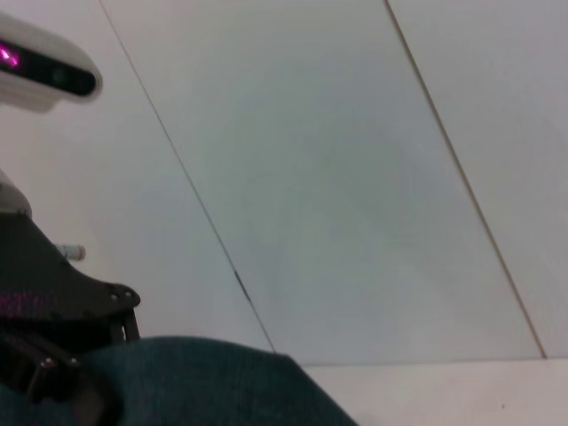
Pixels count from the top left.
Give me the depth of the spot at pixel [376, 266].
53.9 cm

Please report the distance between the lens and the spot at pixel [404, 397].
49.7 cm

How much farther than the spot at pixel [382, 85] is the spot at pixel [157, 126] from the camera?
26.3 cm

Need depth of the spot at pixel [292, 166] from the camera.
57.6 cm

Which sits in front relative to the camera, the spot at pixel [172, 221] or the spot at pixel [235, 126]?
The spot at pixel [235, 126]

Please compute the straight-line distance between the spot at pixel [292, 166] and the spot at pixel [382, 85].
15.0 cm

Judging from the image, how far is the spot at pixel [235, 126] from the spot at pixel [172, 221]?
22.6 cm

